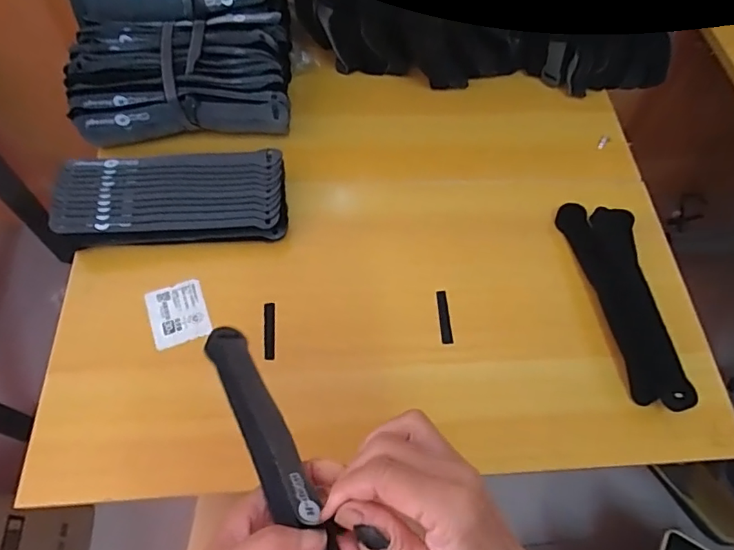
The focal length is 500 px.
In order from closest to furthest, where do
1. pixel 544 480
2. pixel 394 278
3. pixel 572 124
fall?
pixel 394 278 → pixel 572 124 → pixel 544 480

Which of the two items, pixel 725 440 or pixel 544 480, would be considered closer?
pixel 725 440

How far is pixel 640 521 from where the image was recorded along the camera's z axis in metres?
0.85

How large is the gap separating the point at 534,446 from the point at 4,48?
0.91 metres

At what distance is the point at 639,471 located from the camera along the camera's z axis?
853 millimetres

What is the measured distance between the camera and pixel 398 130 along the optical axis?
59.7cm

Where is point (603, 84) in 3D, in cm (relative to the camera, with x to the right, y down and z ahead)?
(29.5, -23.8, 62.6)

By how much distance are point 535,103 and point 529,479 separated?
59.5cm

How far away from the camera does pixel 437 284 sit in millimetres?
493

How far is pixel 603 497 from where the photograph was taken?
2.765ft

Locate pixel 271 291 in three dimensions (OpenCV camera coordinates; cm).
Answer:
(-9.0, 1.5, 47.9)

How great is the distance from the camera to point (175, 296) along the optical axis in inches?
18.46

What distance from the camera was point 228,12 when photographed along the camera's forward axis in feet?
1.80

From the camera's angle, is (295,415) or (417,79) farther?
(417,79)

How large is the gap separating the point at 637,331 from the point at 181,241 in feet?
1.41

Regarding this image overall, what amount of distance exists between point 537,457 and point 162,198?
41.0cm

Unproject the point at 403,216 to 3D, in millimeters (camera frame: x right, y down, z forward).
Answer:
(39, -63, 539)

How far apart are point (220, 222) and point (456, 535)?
0.35 metres

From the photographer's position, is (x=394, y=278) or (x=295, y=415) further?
(x=394, y=278)

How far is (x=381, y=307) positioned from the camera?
47.9 cm

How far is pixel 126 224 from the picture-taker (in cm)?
46.8

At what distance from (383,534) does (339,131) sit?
45.4 centimetres

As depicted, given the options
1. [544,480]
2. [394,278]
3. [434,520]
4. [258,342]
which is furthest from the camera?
[544,480]
